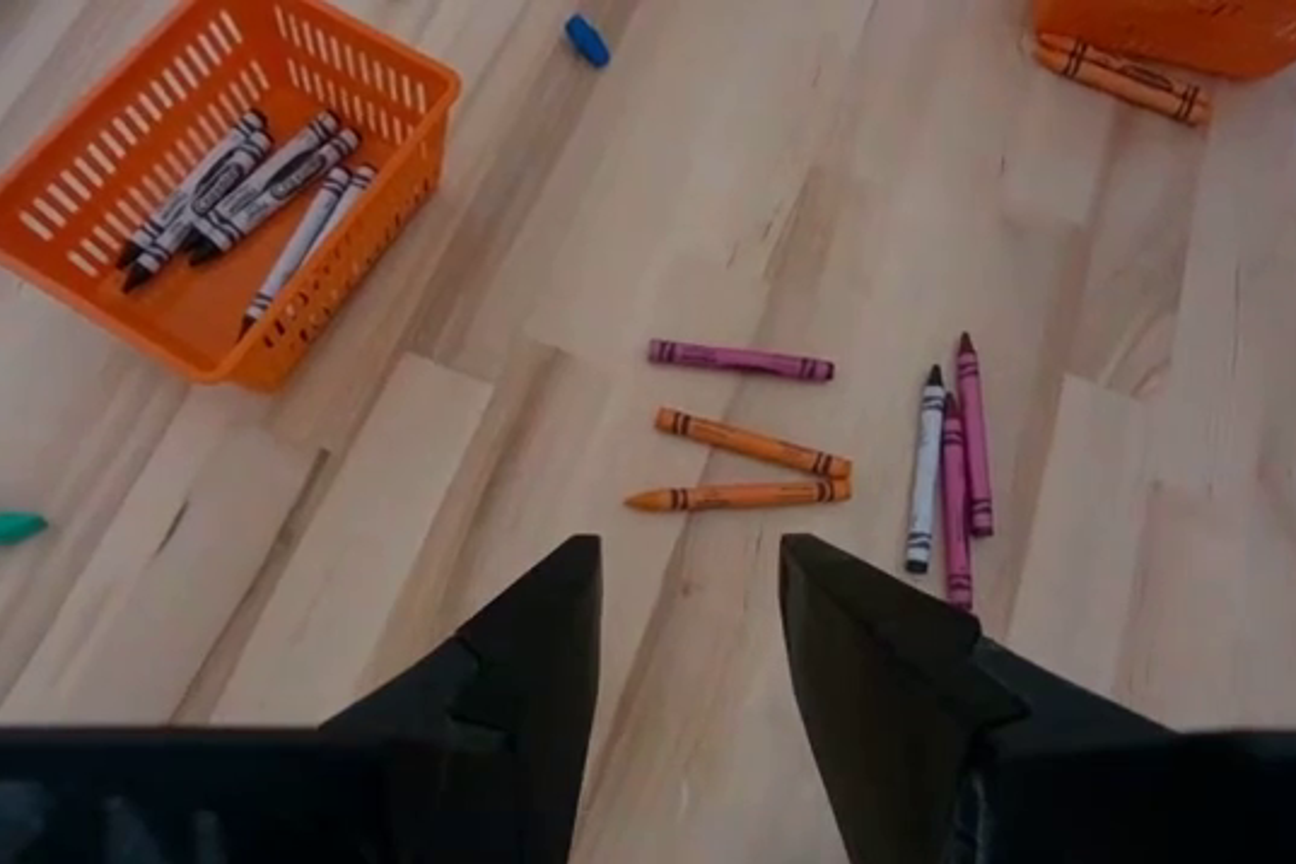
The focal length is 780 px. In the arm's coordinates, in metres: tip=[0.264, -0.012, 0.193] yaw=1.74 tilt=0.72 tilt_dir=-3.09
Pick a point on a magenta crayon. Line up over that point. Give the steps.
Magenta crayon: at (667, 351)
Where the gripper would land: (607, 682)
Offset right in the image: about 0.023 m
Offset up in the image: about 0.133 m
Image right, in the arm's axes = (cos(yaw), sin(yaw)) = (cos(1.74), sin(1.74)) = (-0.168, 0.986)
Image up, in the arm's axes = (-sin(yaw), cos(yaw)) = (-0.986, -0.168)
Move = offset right * image right + offset up * image up = 0.023 * (-0.168, 0.986) + 0.133 * (-0.986, -0.168) = (-0.135, 0.000) m
Goal = tip + move = (0.264, -0.012) + (-0.135, 0.000) = (0.129, -0.012) m
Distance to move = sqrt((-0.135)^2 + 0.000^2) = 0.135 m
Already lined up (within 0.02 m)? 0.135 >= 0.02, so no
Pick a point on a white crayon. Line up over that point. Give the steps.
White crayon: at (930, 430)
Where the gripper would land: (607, 682)
Offset right in the image: about 0.134 m
Offset up in the image: about 0.102 m
Image right, in the arm's axes = (cos(yaw), sin(yaw)) = (cos(1.74), sin(1.74)) = (-0.168, 0.986)
Image up, in the arm's axes = (-sin(yaw), cos(yaw)) = (-0.986, -0.168)
Move = offset right * image right + offset up * image up = 0.134 * (-0.168, 0.986) + 0.102 * (-0.986, -0.168) = (-0.123, 0.115) m
Goal = tip + move = (0.264, -0.012) + (-0.123, 0.115) = (0.141, 0.103) m
Distance to move = sqrt((-0.123)^2 + 0.115^2) = 0.168 m
Already lined up (within 0.02 m)? 0.168 >= 0.02, so no
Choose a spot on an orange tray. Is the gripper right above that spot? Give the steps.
Orange tray: at (281, 59)
Where the gripper would land: (607, 682)
Offset right in the image: about -0.148 m
Offset up in the image: about 0.256 m
Image right, in the arm's axes = (cos(yaw), sin(yaw)) = (cos(1.74), sin(1.74)) = (-0.168, 0.986)
Image up, in the arm's axes = (-sin(yaw), cos(yaw)) = (-0.986, -0.168)
Move = offset right * image right + offset up * image up = -0.148 * (-0.168, 0.986) + 0.256 * (-0.986, -0.168) = (-0.228, -0.189) m
Goal = tip + move = (0.264, -0.012) + (-0.228, -0.189) = (0.036, -0.201) m
Distance to move = sqrt((-0.228)^2 + (-0.189)^2) = 0.296 m
Lined up (within 0.02 m)? 0.296 >= 0.02, so no
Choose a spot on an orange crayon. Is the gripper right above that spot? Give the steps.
Orange crayon: at (710, 433)
Where the gripper would land: (607, 682)
Offset right in the image: about 0.040 m
Offset up in the image: about 0.098 m
Image right, in the arm's axes = (cos(yaw), sin(yaw)) = (cos(1.74), sin(1.74)) = (-0.168, 0.986)
Image up, in the arm's axes = (-sin(yaw), cos(yaw)) = (-0.986, -0.168)
Move = offset right * image right + offset up * image up = 0.040 * (-0.168, 0.986) + 0.098 * (-0.986, -0.168) = (-0.103, 0.023) m
Goal = tip + move = (0.264, -0.012) + (-0.103, 0.023) = (0.161, 0.011) m
Distance to move = sqrt((-0.103)^2 + 0.023^2) = 0.106 m
Lined up (within 0.02 m)? 0.106 >= 0.02, so no
